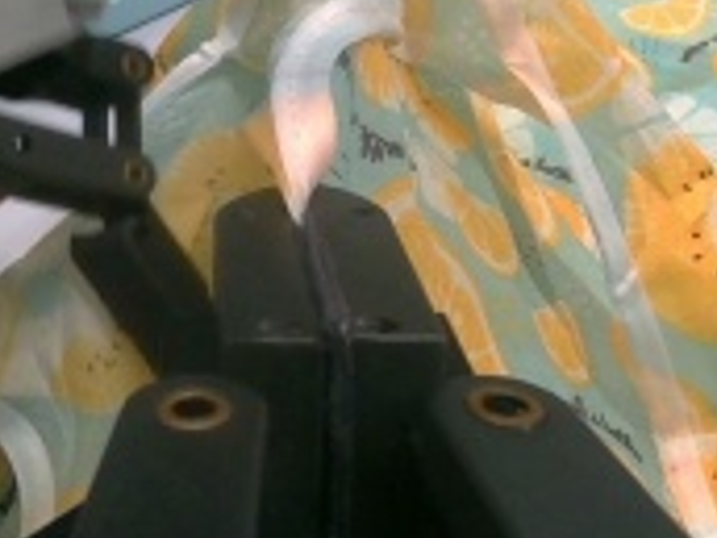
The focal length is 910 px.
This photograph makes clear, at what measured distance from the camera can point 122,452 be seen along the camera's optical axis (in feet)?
0.212

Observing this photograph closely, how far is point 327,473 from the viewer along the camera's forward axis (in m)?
0.082

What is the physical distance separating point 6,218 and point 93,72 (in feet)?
0.434

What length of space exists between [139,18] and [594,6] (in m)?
0.172

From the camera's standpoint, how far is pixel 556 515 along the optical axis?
0.204ft

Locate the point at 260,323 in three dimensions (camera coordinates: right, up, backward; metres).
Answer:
(-0.009, -0.005, -0.081)

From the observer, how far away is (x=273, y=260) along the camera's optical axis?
9.5 cm

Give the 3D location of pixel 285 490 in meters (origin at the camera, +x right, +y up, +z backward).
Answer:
(-0.007, -0.019, -0.080)

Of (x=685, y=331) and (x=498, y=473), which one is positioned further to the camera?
(x=685, y=331)

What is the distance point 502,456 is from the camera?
6.8cm

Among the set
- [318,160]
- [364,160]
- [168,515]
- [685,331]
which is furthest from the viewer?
[685,331]

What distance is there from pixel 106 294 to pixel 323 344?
3.93 inches

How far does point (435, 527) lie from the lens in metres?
0.078

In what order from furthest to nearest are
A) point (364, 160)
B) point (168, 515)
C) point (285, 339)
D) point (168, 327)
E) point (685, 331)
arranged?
1. point (685, 331)
2. point (168, 327)
3. point (364, 160)
4. point (285, 339)
5. point (168, 515)

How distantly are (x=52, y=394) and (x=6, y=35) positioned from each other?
0.081 meters

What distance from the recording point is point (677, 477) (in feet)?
0.707

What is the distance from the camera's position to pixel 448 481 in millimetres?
70

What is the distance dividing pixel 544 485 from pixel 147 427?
0.028 metres

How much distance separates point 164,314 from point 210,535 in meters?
0.113

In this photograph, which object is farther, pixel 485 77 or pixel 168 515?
pixel 485 77

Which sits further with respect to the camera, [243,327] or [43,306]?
[43,306]

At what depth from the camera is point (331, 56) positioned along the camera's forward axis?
0.140 meters

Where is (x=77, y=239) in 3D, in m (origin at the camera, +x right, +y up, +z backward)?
(-0.055, 0.006, -0.171)
